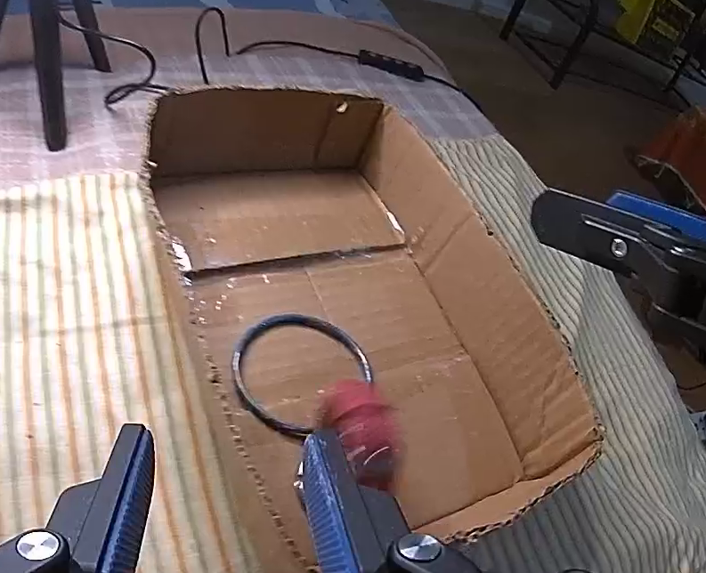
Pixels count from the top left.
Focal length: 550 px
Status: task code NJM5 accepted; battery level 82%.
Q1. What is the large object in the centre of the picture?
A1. It is an open cardboard box.

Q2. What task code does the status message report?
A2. Task code NJM5

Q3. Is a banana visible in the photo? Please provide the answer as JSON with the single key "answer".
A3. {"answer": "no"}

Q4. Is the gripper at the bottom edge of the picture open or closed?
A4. The gripper at the bottom edge is open.

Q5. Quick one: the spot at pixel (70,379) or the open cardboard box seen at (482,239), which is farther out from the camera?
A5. The open cardboard box seen at (482,239).

